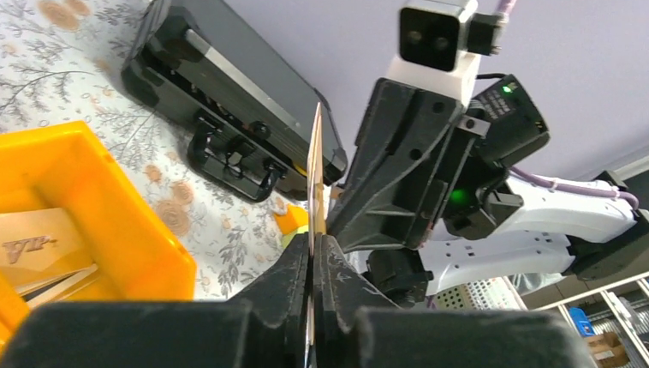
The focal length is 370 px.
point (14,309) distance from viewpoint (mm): 177
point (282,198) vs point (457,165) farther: point (282,198)
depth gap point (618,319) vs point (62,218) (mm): 3036
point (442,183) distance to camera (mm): 240
